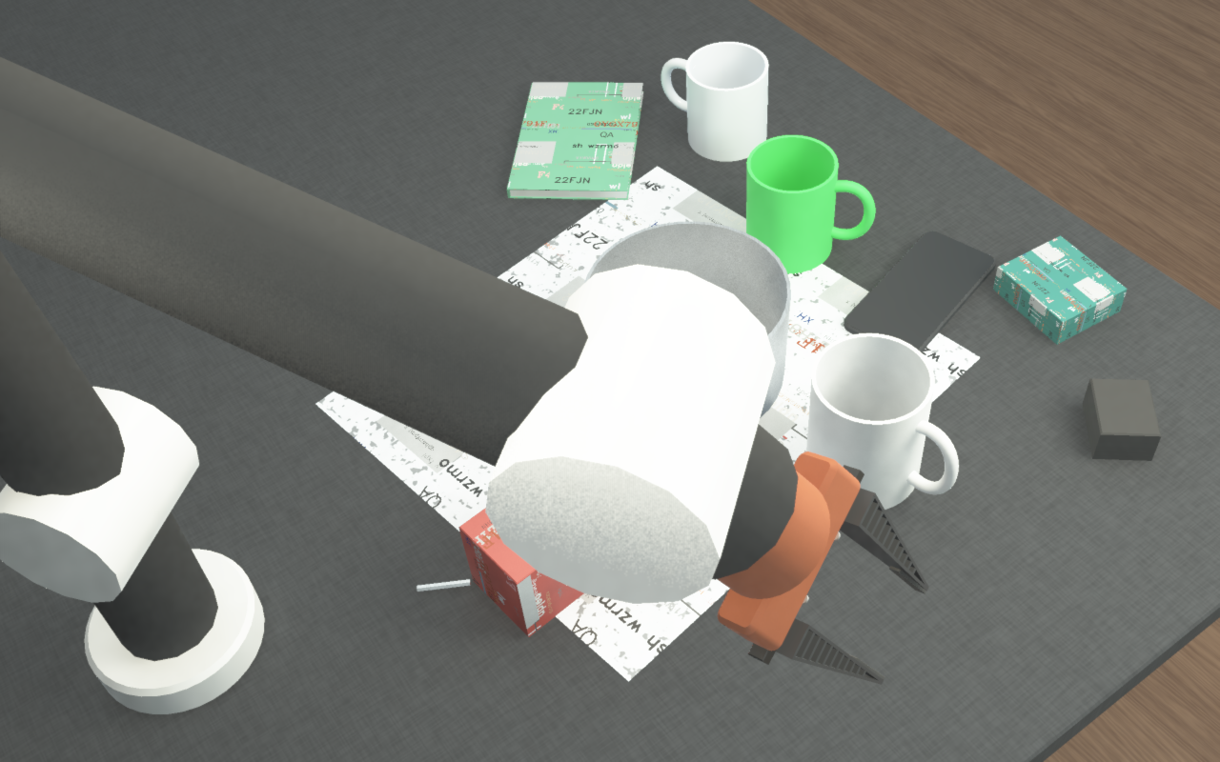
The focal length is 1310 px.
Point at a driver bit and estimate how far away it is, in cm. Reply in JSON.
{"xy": [443, 585], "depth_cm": 100.5}
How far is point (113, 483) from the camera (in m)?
0.816
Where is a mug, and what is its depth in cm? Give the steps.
Pixel: (799, 212)
Edges: (753, 150), (831, 239)
Size in the image = √((831 − 753)² + (239 − 150)²) = 118 px
True size ≈ 10.7 cm
Distance from the camera = focal length × true size / size in the image = 1310 × 10.7 / 118 = 118.8 cm
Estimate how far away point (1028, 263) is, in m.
1.155
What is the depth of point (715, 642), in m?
0.961
